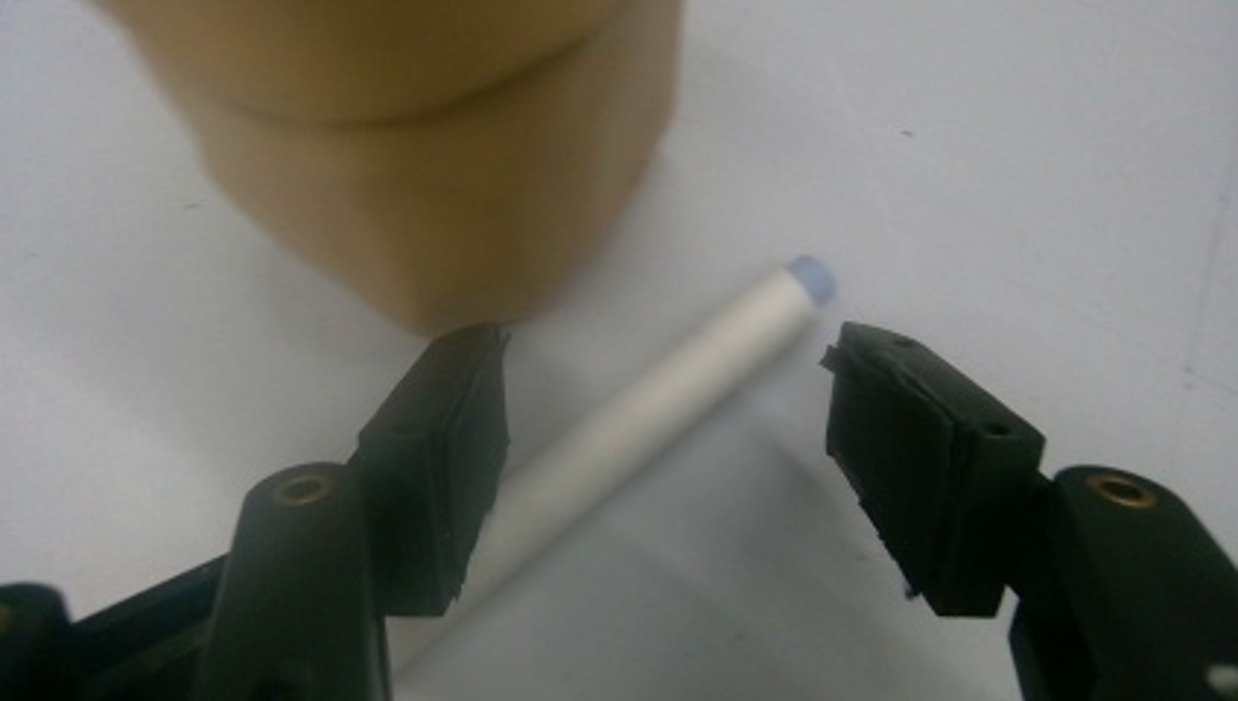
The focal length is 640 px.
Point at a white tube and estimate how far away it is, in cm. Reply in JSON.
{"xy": [562, 486], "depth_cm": 10.6}
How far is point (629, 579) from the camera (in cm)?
10.2
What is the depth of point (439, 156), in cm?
7.1
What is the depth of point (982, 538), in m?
0.07
